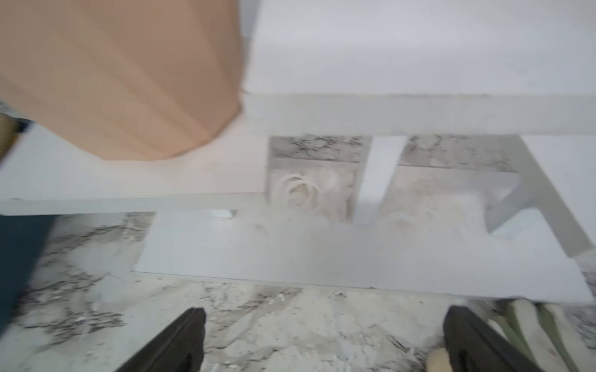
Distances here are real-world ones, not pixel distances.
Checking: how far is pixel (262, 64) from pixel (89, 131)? 0.097 m
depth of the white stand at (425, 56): 0.078 m
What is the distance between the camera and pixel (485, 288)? 0.246 m
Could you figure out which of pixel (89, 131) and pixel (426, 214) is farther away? pixel (426, 214)
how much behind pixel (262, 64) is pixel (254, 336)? 0.166 m
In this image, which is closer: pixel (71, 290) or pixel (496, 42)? pixel (496, 42)
